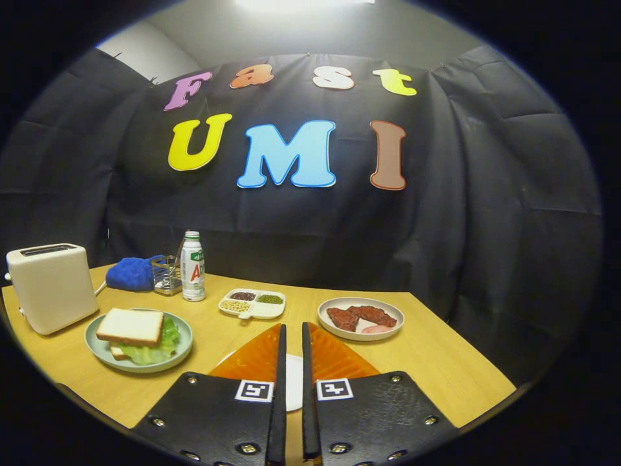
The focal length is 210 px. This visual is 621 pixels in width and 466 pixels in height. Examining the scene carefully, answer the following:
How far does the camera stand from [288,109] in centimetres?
69.4

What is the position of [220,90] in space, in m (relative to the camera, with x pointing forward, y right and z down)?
(0.723, -0.413, -0.795)

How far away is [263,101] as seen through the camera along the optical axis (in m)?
0.70

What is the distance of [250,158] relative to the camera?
2.313 ft

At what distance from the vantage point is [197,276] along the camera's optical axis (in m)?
0.47

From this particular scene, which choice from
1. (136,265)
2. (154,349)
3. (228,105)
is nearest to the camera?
(154,349)

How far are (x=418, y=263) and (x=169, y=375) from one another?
78.1 centimetres

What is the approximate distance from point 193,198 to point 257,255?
365mm

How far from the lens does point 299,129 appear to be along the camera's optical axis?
27.06 inches

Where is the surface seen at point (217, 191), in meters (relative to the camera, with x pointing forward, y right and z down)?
(0.718, -0.343, -0.178)

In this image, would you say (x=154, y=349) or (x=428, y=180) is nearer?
(x=154, y=349)

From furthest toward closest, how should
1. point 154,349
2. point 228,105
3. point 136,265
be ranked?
point 228,105 → point 136,265 → point 154,349

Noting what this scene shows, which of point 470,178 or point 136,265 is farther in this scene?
point 470,178

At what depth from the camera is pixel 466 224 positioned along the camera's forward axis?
649 mm

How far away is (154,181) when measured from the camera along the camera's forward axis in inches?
28.90

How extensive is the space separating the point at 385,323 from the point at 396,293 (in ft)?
1.01

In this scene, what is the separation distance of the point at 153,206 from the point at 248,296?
25.58 inches

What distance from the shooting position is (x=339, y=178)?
68.0 centimetres

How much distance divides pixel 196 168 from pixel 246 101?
0.40 meters

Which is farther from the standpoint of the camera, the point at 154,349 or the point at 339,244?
the point at 339,244

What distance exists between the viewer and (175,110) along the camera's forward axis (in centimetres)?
73.6

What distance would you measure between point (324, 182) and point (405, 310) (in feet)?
1.69

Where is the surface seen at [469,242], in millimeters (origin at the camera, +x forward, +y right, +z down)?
(623, 595, 31)
